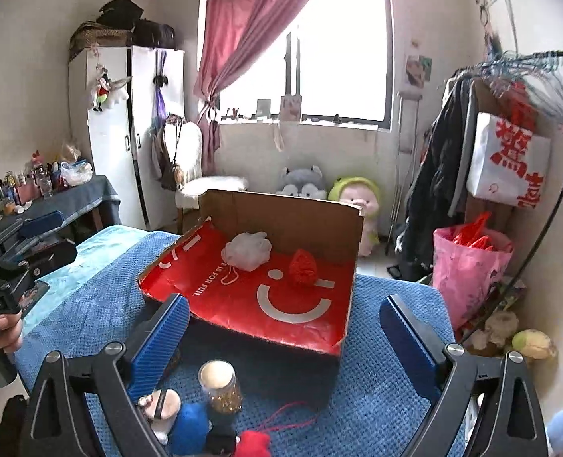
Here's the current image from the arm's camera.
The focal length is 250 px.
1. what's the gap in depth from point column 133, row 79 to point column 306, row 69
around 37 cm
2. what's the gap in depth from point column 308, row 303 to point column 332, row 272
around 8 cm
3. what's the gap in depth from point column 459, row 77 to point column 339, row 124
around 111 cm
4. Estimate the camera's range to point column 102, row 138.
around 147 cm
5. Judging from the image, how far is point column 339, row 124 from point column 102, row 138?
around 196 cm
